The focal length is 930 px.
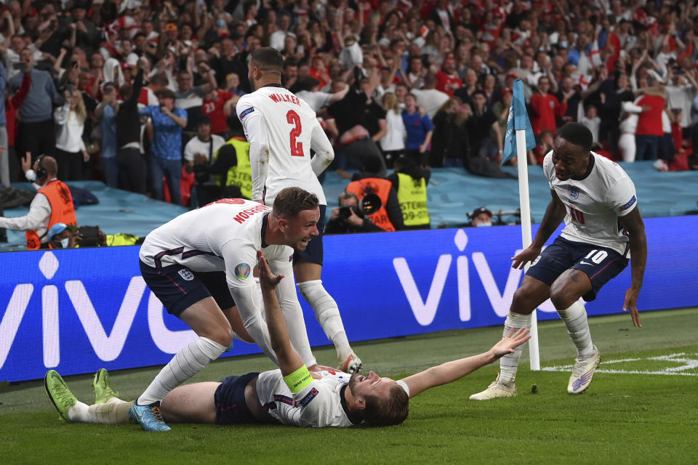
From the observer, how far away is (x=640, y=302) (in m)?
12.0

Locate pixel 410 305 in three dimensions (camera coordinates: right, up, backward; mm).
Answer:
(696, -828, -10531)

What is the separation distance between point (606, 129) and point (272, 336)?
15.6 metres

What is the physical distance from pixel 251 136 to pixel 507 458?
10.9 ft

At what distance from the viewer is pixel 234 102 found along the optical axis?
13977 millimetres

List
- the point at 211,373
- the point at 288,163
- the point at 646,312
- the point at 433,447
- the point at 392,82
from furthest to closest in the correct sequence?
the point at 392,82 > the point at 646,312 > the point at 211,373 > the point at 288,163 > the point at 433,447

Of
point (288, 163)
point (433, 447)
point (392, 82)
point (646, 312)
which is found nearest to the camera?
point (433, 447)

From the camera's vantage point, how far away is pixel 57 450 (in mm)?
5152

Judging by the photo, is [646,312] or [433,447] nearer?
[433,447]

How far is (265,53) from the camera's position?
6.99 metres

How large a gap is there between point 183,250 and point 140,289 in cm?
329

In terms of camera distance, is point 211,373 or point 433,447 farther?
point 211,373

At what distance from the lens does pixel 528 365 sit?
8.61m

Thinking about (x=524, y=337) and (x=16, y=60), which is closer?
(x=524, y=337)

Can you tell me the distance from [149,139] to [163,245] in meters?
8.73

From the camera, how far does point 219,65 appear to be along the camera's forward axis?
15.1 metres

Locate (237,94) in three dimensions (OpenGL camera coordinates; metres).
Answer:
(-1.77, 2.20, -14.77)

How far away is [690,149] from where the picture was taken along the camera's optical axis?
20781 mm

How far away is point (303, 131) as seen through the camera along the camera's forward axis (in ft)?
23.4

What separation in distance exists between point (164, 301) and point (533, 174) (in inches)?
555

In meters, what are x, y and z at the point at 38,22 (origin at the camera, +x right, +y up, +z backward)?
(-4.85, 3.29, -14.52)

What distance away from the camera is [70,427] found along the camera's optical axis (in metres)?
5.98

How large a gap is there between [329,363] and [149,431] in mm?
3542
